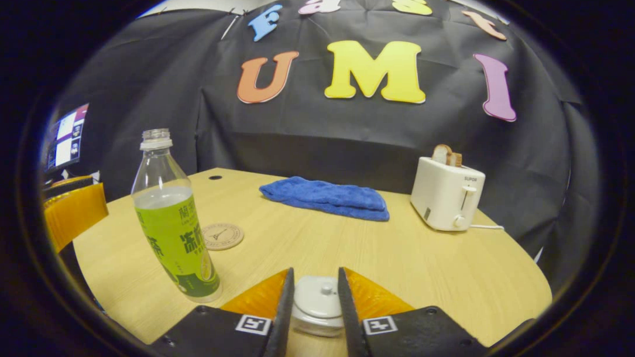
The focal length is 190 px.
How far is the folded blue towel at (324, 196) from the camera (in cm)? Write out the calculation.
True size ~ 35.2 cm
Edges: (259, 187), (386, 206)
Size in the image = sqrt((386 - 259)**2 + (206 - 187)**2) = 128 px
Distance = focal length * true size / size in the image = 190 * 35.2 / 128 = 52.3 cm
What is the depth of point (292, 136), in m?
0.68
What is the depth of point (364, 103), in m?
0.57
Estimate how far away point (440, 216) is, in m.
0.36
